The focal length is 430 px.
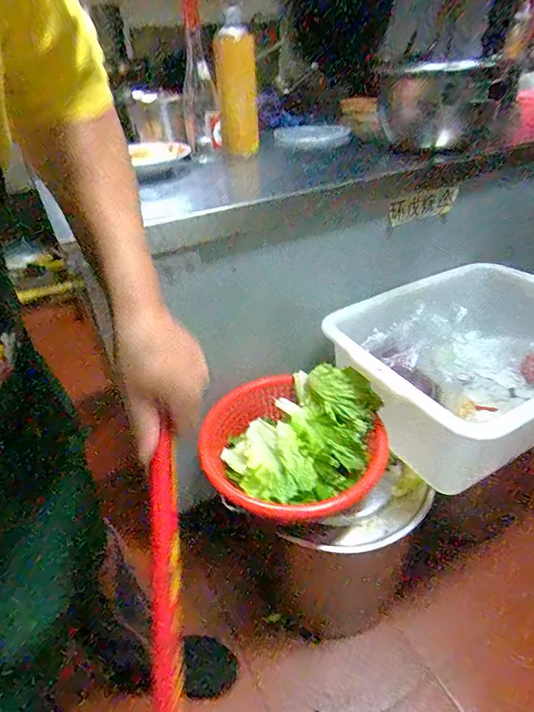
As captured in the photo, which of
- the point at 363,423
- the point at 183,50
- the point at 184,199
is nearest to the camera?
the point at 363,423

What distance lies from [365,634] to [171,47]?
113.8cm

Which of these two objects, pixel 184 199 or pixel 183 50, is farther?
pixel 184 199

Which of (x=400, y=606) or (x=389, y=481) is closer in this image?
(x=389, y=481)

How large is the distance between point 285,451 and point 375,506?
0.174 meters

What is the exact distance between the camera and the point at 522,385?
81.8cm

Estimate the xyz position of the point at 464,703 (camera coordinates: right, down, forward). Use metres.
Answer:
(0.332, 0.583, 0.714)

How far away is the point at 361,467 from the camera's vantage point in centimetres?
65.6

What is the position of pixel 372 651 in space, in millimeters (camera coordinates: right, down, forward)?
(193, 541, 780)

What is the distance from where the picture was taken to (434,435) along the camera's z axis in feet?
2.593

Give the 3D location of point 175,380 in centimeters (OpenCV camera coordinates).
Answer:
(-7.1, 1.9, 33.2)

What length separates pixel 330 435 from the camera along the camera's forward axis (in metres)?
0.701

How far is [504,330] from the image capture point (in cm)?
84.8

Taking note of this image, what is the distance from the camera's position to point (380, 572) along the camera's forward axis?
0.822 meters

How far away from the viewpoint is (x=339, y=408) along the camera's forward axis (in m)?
0.708

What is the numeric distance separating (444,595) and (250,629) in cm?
37.3

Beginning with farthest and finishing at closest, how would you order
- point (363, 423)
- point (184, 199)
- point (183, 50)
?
point (184, 199), point (183, 50), point (363, 423)

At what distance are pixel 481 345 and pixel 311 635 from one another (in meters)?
0.659

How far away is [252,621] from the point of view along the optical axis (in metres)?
0.826

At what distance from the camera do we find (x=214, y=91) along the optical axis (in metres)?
0.776

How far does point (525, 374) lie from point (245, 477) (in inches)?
22.44

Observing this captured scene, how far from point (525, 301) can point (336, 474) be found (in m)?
0.507
